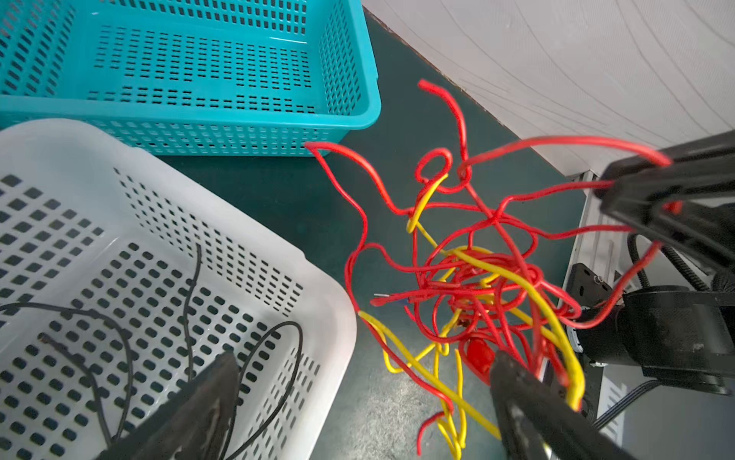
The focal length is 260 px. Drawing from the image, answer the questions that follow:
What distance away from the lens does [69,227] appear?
210 millimetres

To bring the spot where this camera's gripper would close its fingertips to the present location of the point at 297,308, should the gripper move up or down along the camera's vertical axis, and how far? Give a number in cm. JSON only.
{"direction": "down", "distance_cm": 2.0}

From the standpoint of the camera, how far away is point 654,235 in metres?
0.101

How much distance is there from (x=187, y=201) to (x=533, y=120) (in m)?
0.582

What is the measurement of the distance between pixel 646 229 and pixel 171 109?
11.49 inches

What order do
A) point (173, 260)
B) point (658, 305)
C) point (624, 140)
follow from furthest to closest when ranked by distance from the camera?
point (624, 140), point (658, 305), point (173, 260)

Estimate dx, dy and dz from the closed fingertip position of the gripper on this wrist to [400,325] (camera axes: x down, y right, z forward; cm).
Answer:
(6.1, 4.3, 20.4)

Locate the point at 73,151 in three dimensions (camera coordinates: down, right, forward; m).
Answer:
(-0.047, -0.204, 0.180)

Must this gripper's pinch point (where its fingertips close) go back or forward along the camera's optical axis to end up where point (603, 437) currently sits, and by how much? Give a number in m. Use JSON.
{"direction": "back", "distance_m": 0.035}

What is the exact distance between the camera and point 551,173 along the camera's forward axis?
0.466 metres

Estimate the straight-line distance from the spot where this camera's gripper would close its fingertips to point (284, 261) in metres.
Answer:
0.110

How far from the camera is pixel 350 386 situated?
0.865ft

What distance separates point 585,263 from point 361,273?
37.1 centimetres

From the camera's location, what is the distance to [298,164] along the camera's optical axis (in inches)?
13.16

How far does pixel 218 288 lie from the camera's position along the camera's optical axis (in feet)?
0.833

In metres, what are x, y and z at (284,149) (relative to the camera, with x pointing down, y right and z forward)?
(-0.080, -0.092, 0.301)

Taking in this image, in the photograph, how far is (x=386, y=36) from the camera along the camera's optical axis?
0.472m

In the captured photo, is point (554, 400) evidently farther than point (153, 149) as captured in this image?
No

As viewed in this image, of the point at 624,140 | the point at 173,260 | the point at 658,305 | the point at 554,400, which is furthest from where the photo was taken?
the point at 624,140

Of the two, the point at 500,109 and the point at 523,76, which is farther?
the point at 500,109

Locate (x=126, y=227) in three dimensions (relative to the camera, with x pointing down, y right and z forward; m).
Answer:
(0.005, -0.225, 0.245)

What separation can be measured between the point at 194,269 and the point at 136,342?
70mm

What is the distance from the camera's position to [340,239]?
1.032 feet

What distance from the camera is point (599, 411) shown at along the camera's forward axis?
1.036 feet

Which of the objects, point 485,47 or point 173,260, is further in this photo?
point 485,47

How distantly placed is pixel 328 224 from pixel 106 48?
0.336m

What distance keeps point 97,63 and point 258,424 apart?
41.1 centimetres
